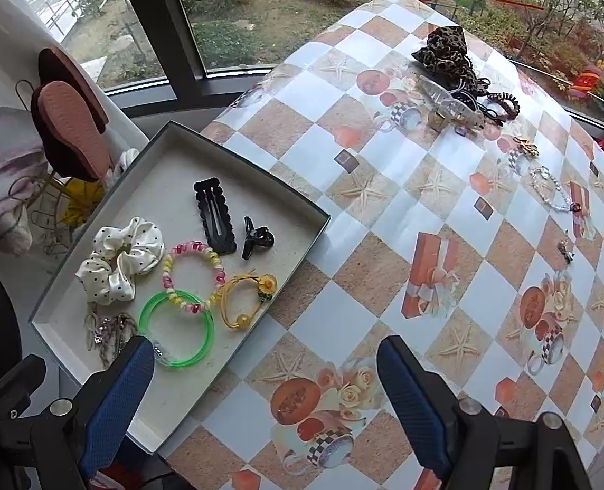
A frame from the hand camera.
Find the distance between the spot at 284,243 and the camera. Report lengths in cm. 32.9
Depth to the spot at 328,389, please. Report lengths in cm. 29.7
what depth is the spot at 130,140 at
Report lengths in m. 0.742
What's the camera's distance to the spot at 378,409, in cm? 29.3
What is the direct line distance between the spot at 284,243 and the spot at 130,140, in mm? 659
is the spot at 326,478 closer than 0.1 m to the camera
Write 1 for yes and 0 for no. 0
